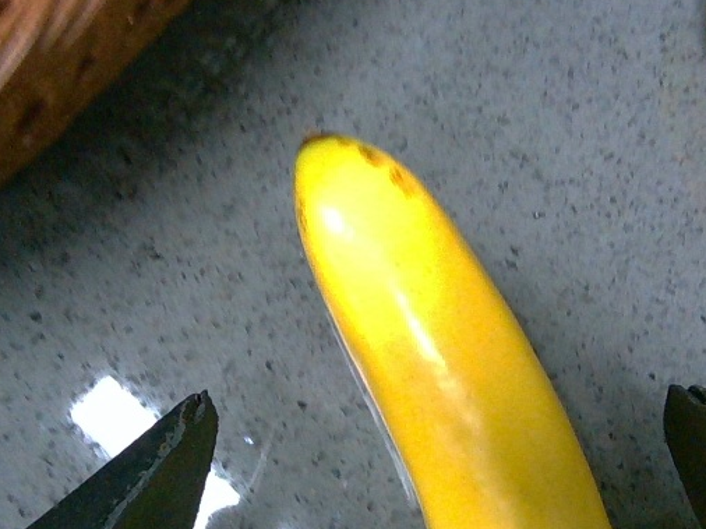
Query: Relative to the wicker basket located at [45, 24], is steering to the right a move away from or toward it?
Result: away from
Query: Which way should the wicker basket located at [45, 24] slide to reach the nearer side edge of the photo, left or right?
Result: left
